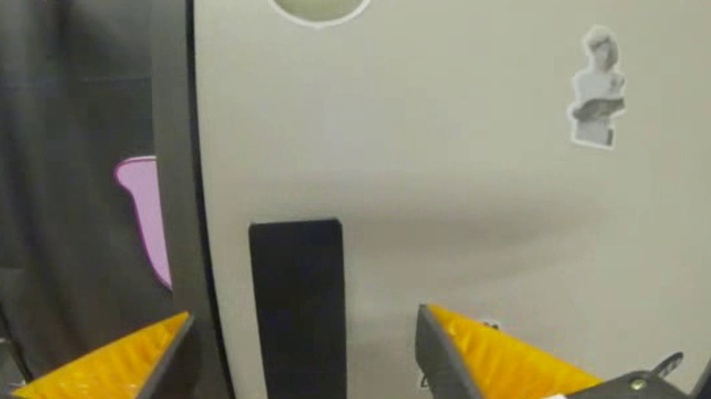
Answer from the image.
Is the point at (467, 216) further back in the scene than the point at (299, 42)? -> yep
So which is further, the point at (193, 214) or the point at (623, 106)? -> point at (623, 106)
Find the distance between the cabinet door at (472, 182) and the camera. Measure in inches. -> 7.7
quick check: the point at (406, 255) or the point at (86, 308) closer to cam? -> point at (406, 255)
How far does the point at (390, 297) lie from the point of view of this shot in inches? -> 7.8
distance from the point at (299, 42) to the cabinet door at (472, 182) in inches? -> 4.2
